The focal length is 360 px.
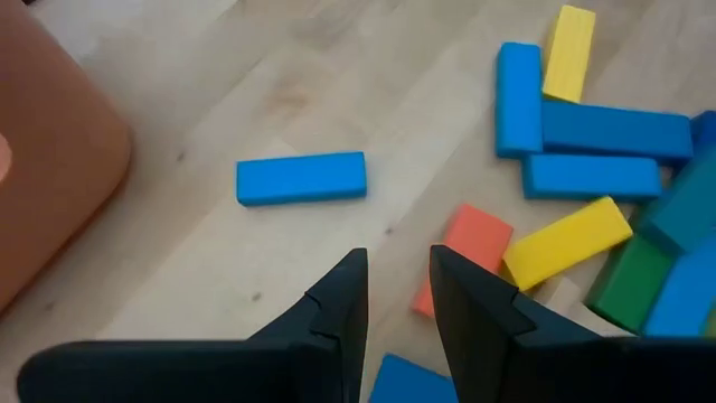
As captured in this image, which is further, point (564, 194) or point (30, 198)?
point (564, 194)

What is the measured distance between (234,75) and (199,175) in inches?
2.83

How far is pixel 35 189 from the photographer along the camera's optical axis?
16.2cm

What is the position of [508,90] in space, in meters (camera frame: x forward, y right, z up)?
(0.226, 0.093, 0.072)

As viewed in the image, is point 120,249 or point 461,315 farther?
point 120,249

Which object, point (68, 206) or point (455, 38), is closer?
point (68, 206)

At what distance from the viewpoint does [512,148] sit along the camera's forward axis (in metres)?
0.216

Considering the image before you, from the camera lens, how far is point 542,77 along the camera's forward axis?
23.4 cm

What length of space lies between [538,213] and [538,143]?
0.042 meters

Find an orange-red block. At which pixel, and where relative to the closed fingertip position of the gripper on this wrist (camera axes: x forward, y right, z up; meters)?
(479, 236), offset (0.077, 0.051, 0.003)

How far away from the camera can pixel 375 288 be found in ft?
0.679

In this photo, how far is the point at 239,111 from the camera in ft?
0.767

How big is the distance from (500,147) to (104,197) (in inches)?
9.30

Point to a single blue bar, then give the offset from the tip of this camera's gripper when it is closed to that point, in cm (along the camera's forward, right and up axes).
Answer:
[301, 178], offset (9.8, -4.4, 3.4)

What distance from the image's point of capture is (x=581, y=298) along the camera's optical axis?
20.6cm

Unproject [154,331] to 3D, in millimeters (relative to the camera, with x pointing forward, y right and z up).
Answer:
(198, -113, -70)

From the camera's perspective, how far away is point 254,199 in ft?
0.672

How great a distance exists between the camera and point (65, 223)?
0.193 metres

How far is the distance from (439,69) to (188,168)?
0.175 meters
